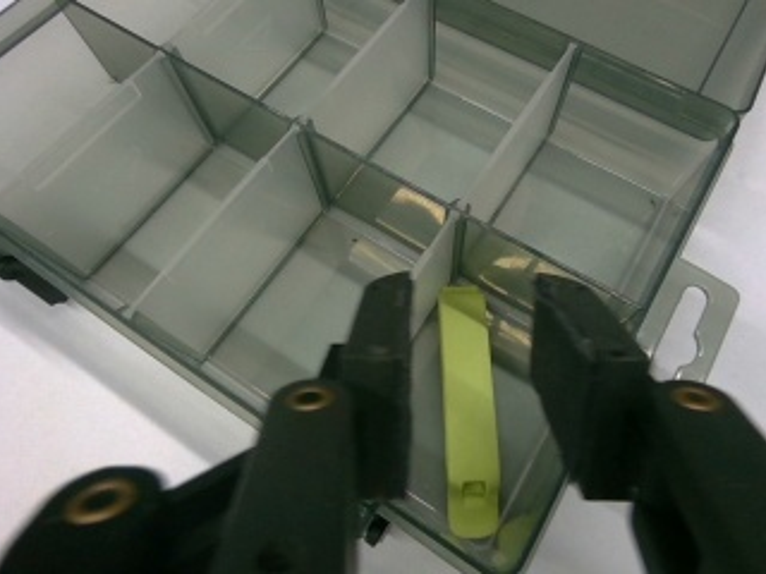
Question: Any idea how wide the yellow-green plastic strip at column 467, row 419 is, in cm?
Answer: 1.4 centimetres

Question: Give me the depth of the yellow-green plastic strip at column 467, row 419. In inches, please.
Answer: 5.4 inches

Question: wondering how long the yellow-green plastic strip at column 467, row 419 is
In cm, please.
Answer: 6.6 centimetres

